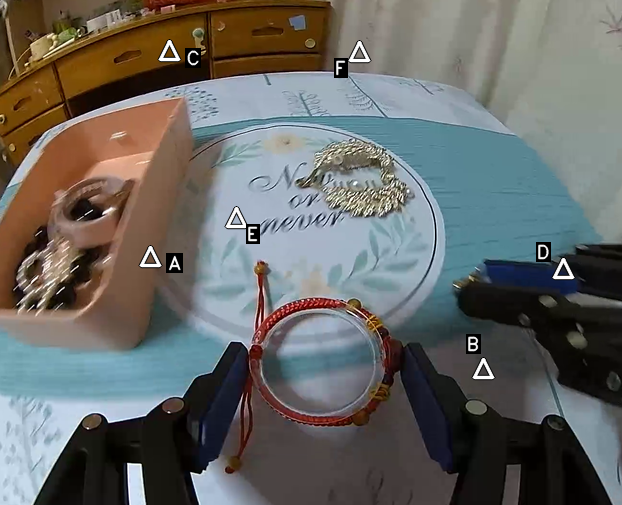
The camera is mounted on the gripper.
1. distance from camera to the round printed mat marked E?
~18.0 cm.
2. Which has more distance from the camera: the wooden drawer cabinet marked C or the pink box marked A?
The wooden drawer cabinet.
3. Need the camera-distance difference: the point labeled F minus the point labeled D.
~49.9 cm.
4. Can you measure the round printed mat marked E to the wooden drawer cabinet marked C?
~80.3 cm.
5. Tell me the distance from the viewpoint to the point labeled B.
~13.1 cm.
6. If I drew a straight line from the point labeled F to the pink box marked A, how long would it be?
~71.5 cm.
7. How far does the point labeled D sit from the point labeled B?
~6.9 cm.
